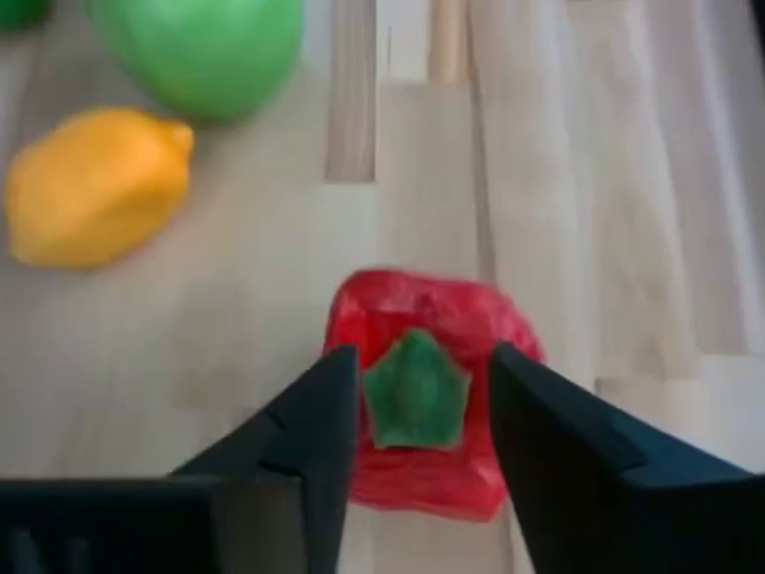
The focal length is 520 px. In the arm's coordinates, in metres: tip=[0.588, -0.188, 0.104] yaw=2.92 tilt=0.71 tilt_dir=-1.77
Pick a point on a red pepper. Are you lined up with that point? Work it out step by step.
Red pepper: at (427, 482)
Where the gripper would land if lowered straight down: (431, 380)
Error right in the image ≈ 0.000 m
Error up in the image ≈ -0.021 m
Image right, in the arm's axes = (cos(yaw), sin(yaw)) = (cos(2.92), sin(2.92)) = (-0.976, 0.220)
Image up, in the arm's axes = (-sin(yaw), cos(yaw)) = (-0.220, -0.976)
Move = error right × image right + error up × image up = 0.000 × (-0.976, 0.220) + (-0.021) × (-0.220, -0.976) = (0.005, 0.020) m
Target = tip + move = (0.588, -0.188) + (0.005, 0.020) = (0.593, -0.168) m
Length of the move = √(0.005² + 0.020²) = 0.021 m
Lined up (within 0.02 m)? 0.021 ≥ 0.02, so no
